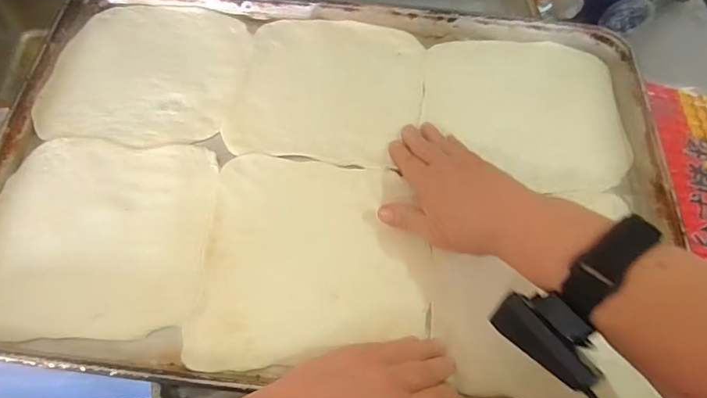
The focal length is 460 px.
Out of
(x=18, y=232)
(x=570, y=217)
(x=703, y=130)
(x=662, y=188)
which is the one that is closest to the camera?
(x=570, y=217)

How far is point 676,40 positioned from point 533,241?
657 mm

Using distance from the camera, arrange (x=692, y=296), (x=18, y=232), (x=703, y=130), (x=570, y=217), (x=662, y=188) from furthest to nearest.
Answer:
(x=703, y=130), (x=662, y=188), (x=18, y=232), (x=570, y=217), (x=692, y=296)

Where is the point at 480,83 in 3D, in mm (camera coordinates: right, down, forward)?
(128, -118, 495)

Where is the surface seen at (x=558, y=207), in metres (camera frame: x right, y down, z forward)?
(0.132, 0.006, 0.317)

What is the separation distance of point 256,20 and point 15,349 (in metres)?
0.40

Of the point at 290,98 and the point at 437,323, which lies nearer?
the point at 437,323

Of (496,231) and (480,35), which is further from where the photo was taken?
(480,35)

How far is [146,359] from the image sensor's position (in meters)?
0.34

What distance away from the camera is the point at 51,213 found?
1.240ft

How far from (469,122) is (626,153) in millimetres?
152

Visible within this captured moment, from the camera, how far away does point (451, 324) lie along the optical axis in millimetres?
377

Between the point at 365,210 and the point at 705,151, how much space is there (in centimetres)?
49.8

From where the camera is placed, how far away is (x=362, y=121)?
468mm

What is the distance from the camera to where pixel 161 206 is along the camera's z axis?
1.303ft

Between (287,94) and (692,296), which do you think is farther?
(287,94)

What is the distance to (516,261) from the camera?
0.32 m

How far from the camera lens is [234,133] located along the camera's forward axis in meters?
0.44

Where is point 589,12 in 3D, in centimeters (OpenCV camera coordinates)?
(37.1, -29.6, 78.8)

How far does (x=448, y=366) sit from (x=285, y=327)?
0.13m

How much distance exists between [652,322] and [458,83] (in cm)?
30.4

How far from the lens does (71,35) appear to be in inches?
18.43

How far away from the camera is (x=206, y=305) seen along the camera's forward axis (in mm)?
362
